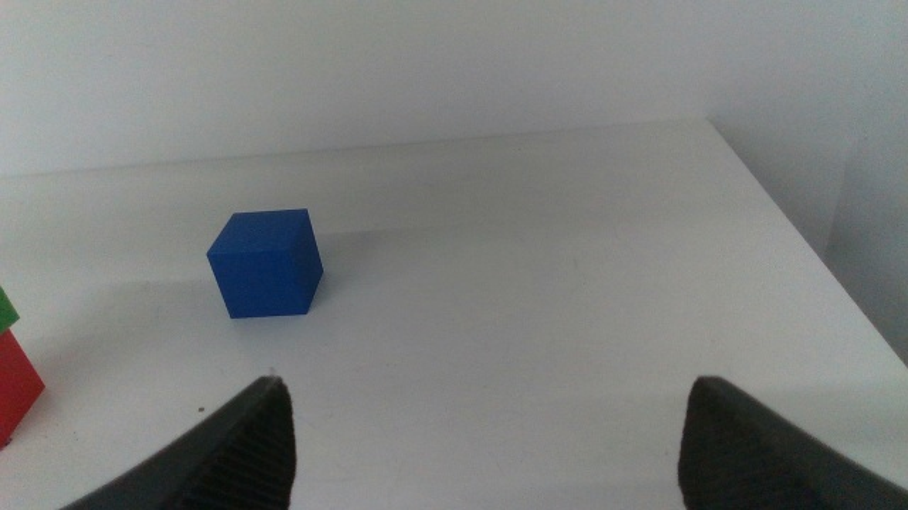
Query: From where this photo was taken, how far away is the blue cube near 266,265? [m]
Result: 0.39
Query: Would you need to slide right to line up with the red cube near 16,383?
Result: no
Query: Give me the side offset to the blue cube near 266,265, measured from the fingertips. [m] Use signs: + is right.
Result: -0.12
Query: How far is the red cube near 16,383 in front of your fingers, counting only the gripper's forward direction? [m]
Result: 0.21
